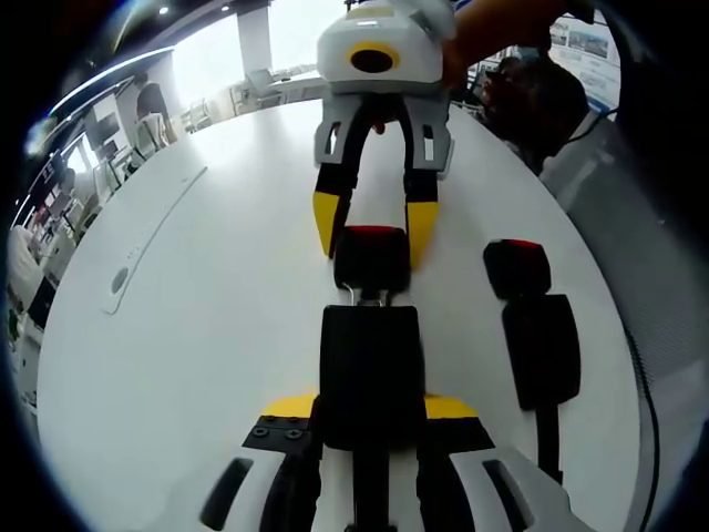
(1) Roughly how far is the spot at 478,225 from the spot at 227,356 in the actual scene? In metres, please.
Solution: 0.240
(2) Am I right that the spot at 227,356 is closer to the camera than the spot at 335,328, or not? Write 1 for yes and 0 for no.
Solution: 0
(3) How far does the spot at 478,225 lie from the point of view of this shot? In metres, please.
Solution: 0.205
